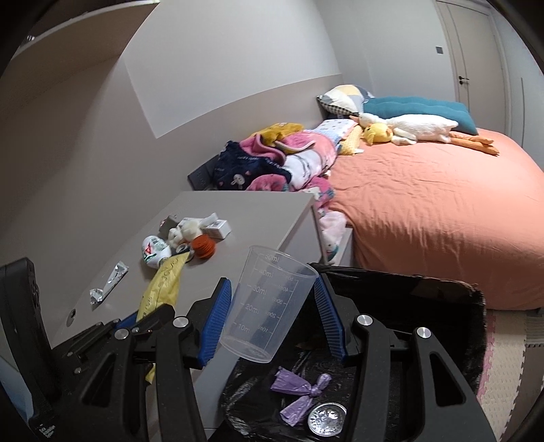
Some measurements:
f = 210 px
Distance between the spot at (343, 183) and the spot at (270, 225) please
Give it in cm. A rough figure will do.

68

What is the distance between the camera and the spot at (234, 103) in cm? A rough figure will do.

82

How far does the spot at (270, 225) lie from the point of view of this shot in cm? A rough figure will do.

39

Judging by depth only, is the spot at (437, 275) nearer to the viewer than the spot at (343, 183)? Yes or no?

Yes.

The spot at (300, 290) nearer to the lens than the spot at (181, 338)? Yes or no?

No.

